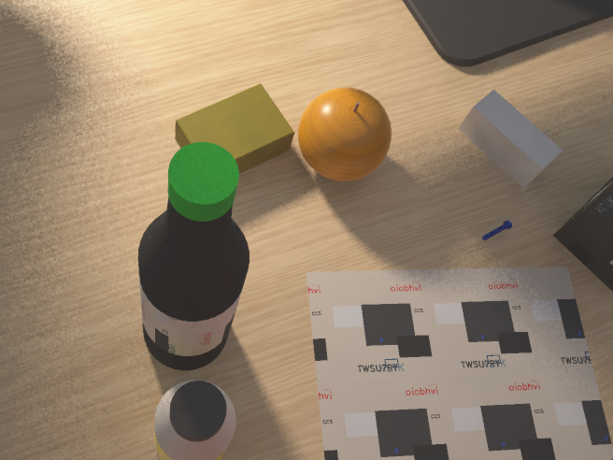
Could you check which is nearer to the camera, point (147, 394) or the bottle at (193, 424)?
The bottle at (193, 424) is closest.
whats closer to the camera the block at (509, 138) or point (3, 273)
Point (3, 273) is closer.
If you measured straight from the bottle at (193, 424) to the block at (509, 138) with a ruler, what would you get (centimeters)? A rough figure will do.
About 35 cm, straight-line.
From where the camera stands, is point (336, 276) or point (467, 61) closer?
The nearer one is point (336, 276).
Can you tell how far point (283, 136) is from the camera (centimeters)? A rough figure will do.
Estimated at 56 cm.
